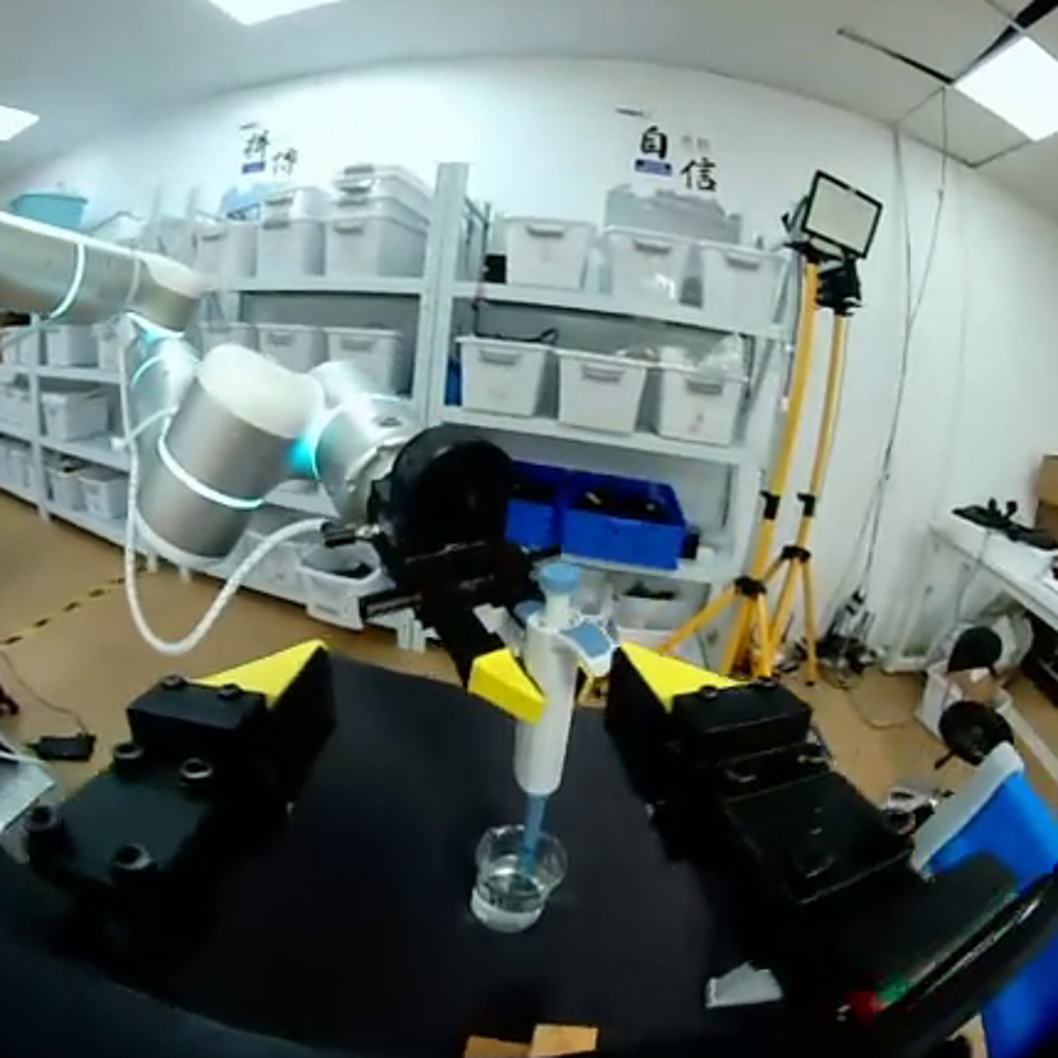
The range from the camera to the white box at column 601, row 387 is 152 cm.
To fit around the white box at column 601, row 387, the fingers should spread 26 cm.
